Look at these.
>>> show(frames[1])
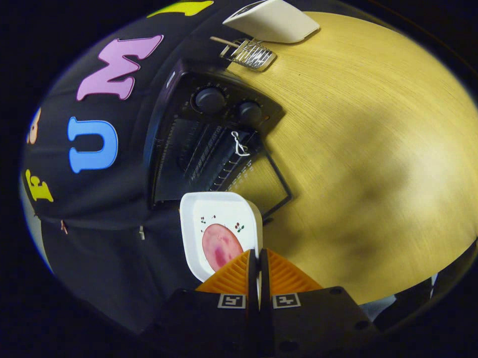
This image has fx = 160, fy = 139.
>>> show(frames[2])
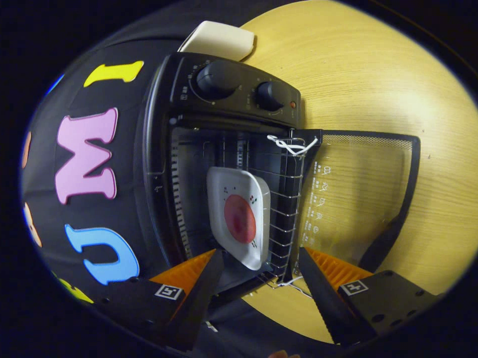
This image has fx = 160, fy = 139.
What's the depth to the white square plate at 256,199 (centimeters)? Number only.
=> 18.0
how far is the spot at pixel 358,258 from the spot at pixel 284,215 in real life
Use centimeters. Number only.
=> 13.9
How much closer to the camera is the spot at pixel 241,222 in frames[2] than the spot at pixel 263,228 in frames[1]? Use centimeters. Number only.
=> 10.5
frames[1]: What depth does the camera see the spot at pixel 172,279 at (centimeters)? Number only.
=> 65.4
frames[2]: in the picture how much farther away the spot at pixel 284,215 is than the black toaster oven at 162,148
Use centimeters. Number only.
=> 9.3
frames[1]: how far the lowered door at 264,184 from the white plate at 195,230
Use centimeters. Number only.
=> 15.9
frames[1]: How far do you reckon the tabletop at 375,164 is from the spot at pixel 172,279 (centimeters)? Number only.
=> 97.0
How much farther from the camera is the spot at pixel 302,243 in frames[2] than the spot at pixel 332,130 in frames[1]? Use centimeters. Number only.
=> 3.7
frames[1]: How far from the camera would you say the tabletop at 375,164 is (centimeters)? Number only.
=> 15.4
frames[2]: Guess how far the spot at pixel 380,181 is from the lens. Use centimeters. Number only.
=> 13.5
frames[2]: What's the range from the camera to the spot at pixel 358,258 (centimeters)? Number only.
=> 15.8
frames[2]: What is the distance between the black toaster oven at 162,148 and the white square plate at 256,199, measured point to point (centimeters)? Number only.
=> 11.7
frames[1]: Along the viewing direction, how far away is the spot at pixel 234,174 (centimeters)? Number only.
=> 36.2
